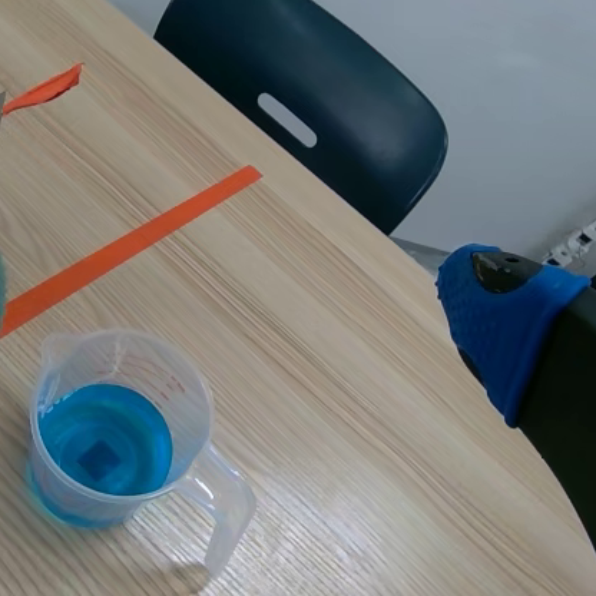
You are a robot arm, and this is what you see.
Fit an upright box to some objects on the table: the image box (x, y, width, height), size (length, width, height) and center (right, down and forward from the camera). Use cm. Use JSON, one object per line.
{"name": "clear plastic measuring cup", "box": [29, 330, 226, 246], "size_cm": [17.8, 9.6, 8.6], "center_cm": [-9.6, 8.4, 32.4]}

